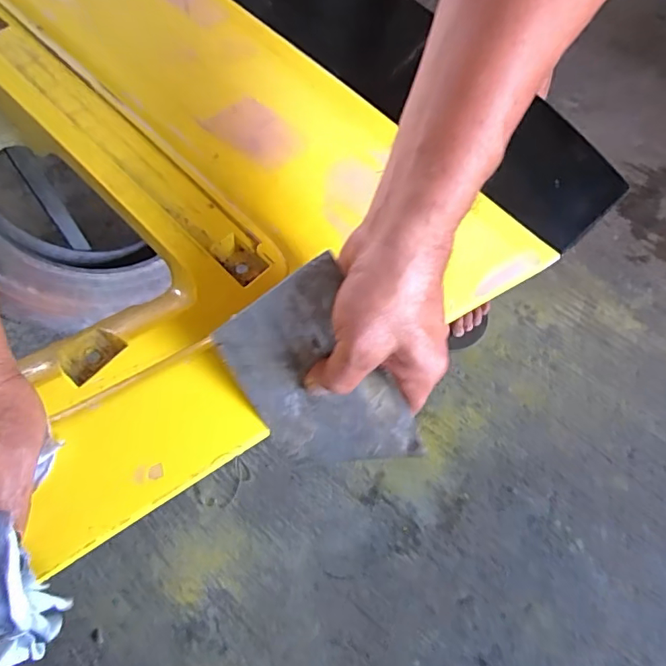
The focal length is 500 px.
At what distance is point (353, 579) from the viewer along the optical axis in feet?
2.561

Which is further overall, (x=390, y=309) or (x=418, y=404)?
(x=418, y=404)

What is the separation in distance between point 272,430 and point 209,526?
61.6 cm

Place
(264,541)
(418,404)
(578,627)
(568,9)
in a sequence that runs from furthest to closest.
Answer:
(264,541), (578,627), (418,404), (568,9)

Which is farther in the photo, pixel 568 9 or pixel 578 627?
pixel 578 627

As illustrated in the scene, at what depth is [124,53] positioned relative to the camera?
465 millimetres

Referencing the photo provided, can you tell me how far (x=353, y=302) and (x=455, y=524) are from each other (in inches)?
25.12

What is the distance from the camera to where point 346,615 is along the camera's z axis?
0.761 meters

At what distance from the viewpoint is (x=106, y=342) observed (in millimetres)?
388

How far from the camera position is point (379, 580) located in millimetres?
775

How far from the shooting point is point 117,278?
0.869 m

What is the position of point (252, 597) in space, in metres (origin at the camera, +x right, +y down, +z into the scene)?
(-0.129, 0.427, 0.793)

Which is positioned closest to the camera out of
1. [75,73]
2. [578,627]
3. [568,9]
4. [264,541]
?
[568,9]

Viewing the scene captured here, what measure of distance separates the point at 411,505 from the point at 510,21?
0.722m

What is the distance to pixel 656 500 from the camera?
759mm

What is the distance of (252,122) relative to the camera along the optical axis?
0.434m

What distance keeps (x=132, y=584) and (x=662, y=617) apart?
2.813 ft

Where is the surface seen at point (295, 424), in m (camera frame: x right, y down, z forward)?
(-0.026, 0.064, 0.345)

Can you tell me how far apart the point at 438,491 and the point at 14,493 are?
656 millimetres

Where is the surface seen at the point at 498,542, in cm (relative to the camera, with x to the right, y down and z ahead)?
(25.7, 32.6, 75.8)

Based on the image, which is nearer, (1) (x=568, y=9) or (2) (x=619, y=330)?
(1) (x=568, y=9)

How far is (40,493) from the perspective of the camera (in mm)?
333

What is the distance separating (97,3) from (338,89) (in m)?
0.251
